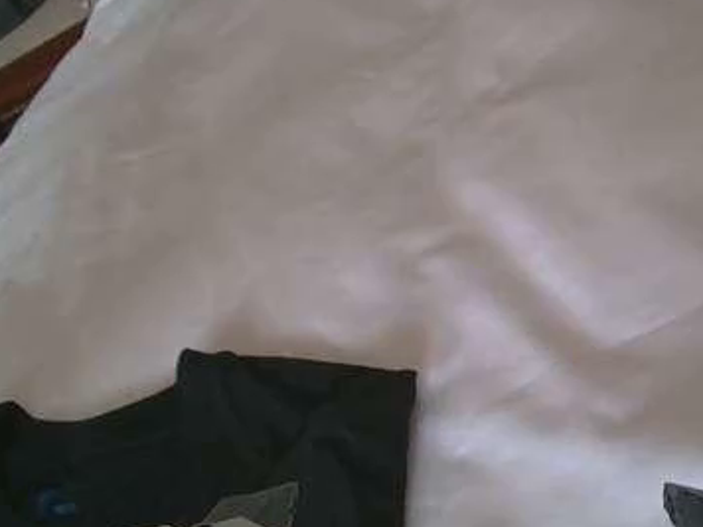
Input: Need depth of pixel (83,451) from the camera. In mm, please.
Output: About 413 millimetres.
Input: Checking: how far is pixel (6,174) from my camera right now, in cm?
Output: Roughly 87.8 centimetres.
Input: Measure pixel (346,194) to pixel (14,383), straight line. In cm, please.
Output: I get 24.2 centimetres.
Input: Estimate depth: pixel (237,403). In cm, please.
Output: Somewhere near 36.1 centimetres.
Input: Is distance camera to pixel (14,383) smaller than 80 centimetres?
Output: Yes.
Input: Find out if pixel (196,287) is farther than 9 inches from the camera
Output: Yes.
